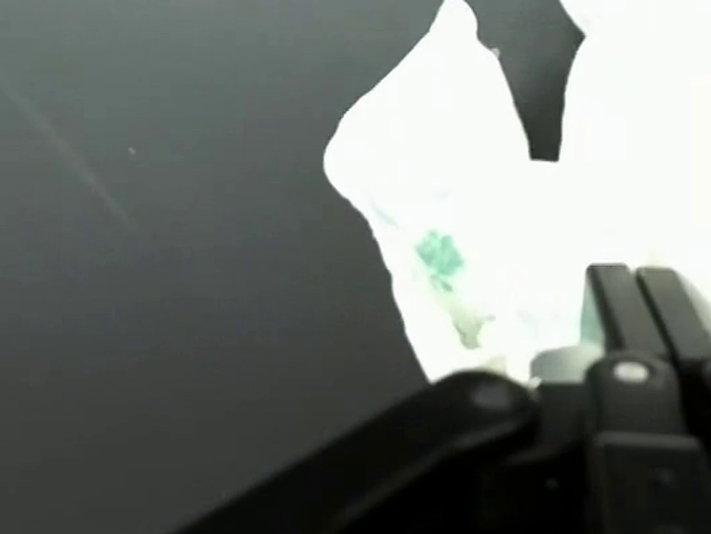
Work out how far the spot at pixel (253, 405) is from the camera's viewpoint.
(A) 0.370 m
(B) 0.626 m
A
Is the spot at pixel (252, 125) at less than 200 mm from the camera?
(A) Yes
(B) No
B
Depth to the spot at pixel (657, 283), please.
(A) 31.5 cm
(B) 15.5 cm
B
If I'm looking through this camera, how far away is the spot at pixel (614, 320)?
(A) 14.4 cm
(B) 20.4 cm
A
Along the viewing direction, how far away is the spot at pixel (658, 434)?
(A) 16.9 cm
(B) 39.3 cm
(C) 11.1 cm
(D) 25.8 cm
C
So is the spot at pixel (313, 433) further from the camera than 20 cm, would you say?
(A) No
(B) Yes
B
